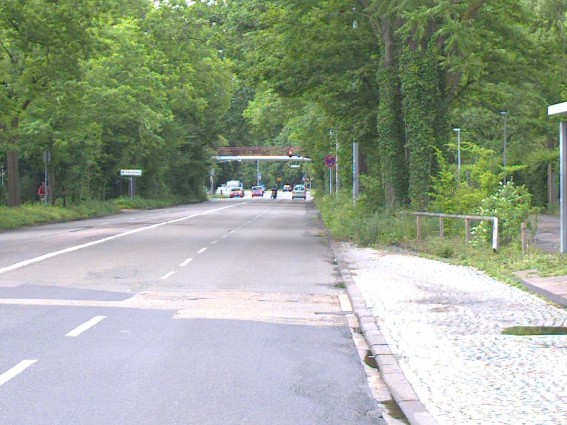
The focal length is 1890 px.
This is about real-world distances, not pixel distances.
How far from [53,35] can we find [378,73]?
75.8 feet

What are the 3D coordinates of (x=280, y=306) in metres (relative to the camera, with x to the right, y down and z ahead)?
(-0.04, 1.25, 25.57)

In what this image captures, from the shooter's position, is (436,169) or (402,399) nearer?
(402,399)

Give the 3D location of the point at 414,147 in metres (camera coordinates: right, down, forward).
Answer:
(3.51, -1.74, 50.77)

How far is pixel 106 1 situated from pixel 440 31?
21258 millimetres

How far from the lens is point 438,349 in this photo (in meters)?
18.7

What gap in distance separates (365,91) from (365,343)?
32.5 m

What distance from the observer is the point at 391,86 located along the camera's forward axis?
51.7 metres

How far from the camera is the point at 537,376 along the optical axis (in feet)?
51.2

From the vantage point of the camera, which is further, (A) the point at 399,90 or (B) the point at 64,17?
(B) the point at 64,17

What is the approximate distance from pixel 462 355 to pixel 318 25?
31752 millimetres

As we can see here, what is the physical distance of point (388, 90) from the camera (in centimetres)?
5122

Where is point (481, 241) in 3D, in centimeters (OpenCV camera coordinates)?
(408, 59, 3926)

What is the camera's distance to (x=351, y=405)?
13914 mm

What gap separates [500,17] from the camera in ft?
166

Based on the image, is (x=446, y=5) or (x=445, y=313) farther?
(x=446, y=5)

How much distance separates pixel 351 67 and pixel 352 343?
32.1 meters

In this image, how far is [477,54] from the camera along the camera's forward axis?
47.9 metres

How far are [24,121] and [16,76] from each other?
3883 mm

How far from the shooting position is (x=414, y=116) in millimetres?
51282

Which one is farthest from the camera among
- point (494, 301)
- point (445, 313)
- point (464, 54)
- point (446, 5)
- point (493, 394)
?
point (464, 54)

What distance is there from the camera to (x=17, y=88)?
246 ft

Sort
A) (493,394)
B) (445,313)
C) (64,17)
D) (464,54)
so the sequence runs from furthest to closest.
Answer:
1. (64,17)
2. (464,54)
3. (445,313)
4. (493,394)
